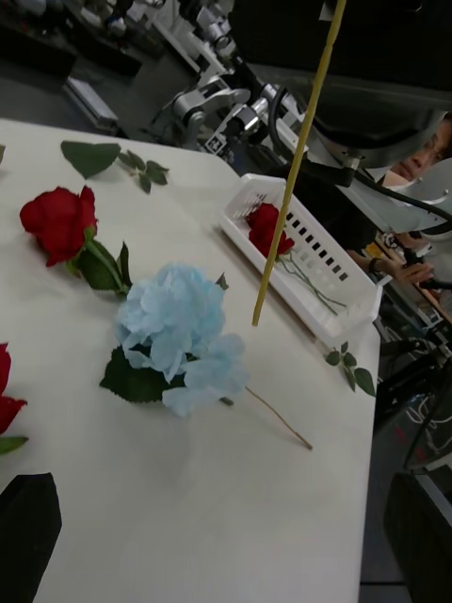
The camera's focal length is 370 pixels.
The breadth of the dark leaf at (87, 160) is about 0.066 m.
